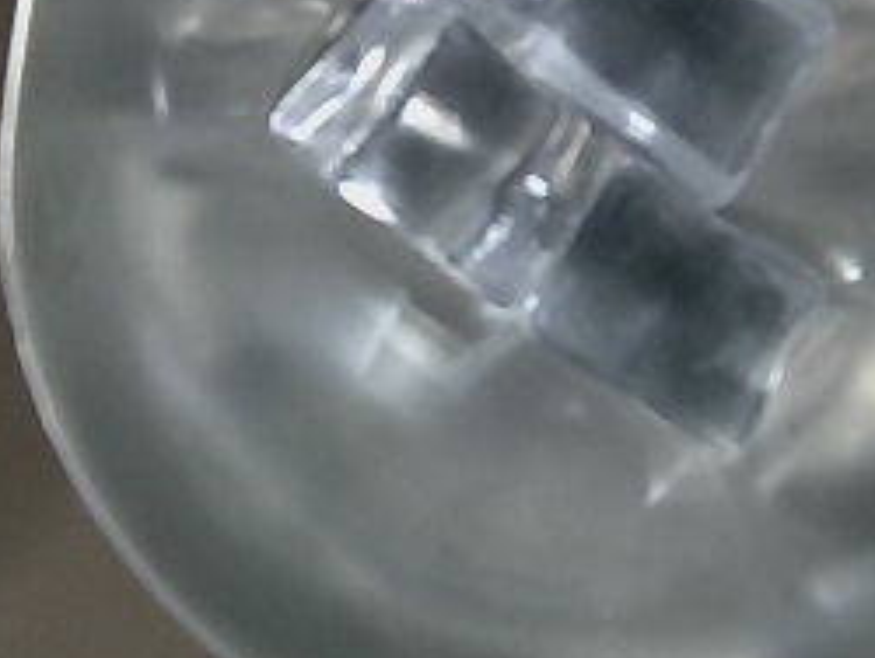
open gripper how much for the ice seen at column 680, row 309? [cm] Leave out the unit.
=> 1.9
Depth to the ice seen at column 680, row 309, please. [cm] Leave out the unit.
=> 12.2
